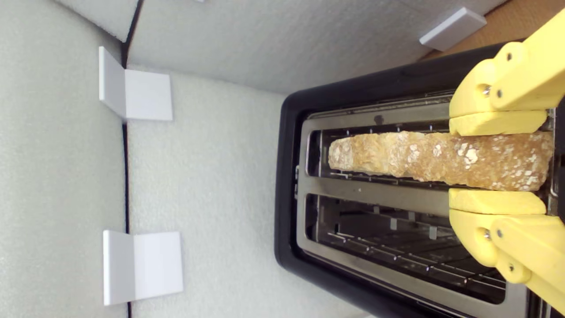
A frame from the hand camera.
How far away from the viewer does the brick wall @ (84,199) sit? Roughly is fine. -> I'd need a view that shows the brick wall, and this one doesn't.
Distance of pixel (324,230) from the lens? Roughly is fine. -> 16 inches.
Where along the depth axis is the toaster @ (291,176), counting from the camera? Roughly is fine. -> 17 inches.
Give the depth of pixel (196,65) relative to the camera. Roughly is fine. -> 19 inches.
